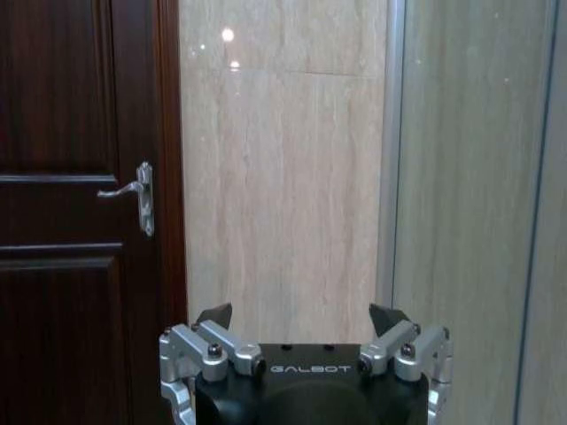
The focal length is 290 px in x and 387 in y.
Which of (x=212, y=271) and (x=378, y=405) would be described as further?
(x=212, y=271)

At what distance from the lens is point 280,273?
0.771m

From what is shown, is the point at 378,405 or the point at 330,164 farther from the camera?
the point at 330,164

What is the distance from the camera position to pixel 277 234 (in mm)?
759

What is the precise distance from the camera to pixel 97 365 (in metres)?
0.825

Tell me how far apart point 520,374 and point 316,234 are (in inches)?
18.19

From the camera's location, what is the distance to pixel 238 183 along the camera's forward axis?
2.396ft

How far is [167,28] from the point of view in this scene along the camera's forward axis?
2.148 feet

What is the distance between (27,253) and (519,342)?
1103 millimetres

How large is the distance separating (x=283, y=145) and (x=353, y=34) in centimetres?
28.2

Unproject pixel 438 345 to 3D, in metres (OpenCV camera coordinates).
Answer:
(0.082, 0.053, 0.154)

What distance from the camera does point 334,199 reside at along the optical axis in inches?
30.40

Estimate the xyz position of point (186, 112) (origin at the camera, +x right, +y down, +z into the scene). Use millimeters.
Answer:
(-242, -188, 694)

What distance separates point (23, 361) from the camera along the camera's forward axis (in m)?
0.796

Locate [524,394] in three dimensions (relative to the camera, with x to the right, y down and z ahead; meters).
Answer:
(0.352, 0.199, 0.421)

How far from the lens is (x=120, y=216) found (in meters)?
0.791

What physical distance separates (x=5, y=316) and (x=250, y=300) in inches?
26.29

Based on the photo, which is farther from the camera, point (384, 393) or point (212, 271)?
point (212, 271)

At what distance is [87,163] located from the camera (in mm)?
767

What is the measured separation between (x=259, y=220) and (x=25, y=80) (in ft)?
2.137

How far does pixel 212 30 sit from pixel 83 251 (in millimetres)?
569
